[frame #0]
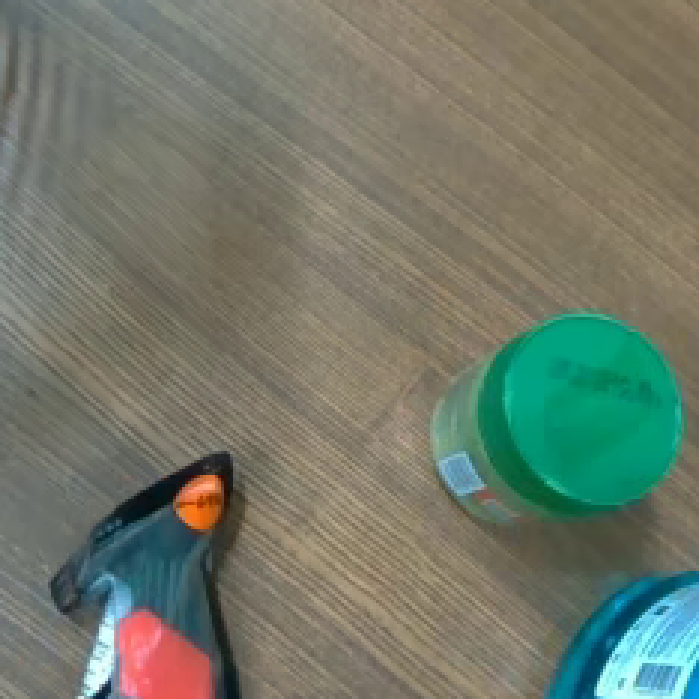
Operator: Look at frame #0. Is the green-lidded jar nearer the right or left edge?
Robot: right
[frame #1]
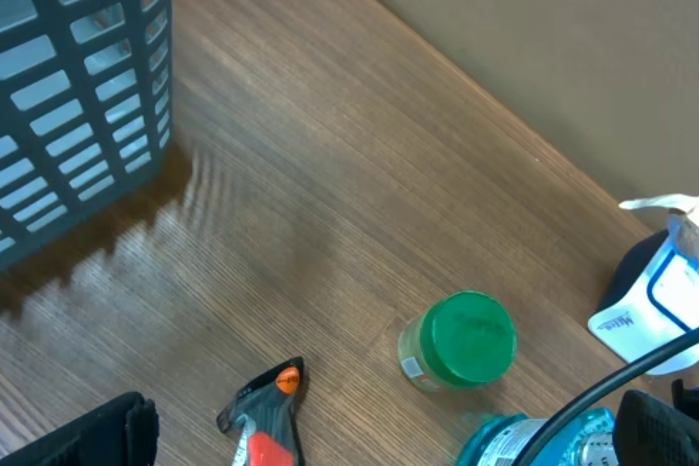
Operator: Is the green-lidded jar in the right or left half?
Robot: right
